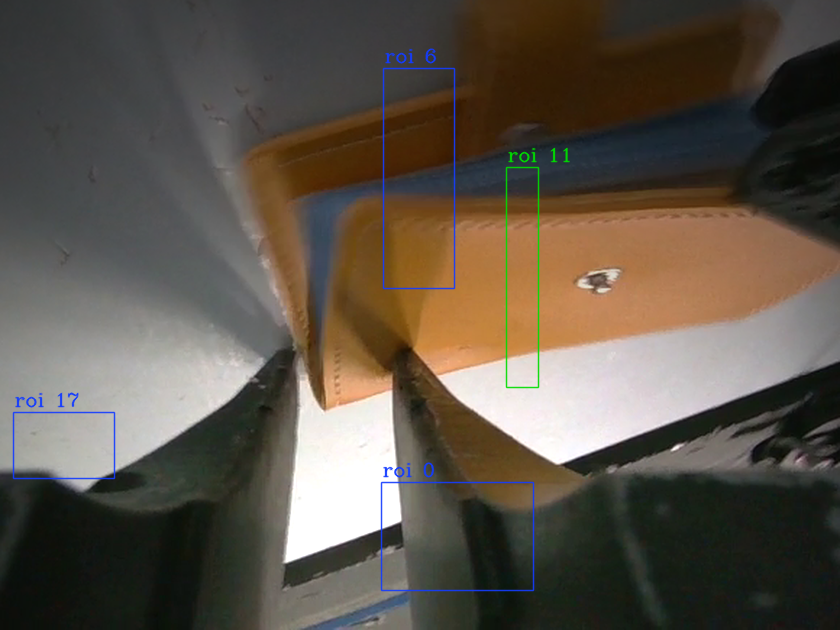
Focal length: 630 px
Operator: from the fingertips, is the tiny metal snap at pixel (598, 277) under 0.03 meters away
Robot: No
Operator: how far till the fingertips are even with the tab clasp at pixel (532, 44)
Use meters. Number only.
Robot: 0.016
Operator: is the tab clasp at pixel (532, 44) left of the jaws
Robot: No
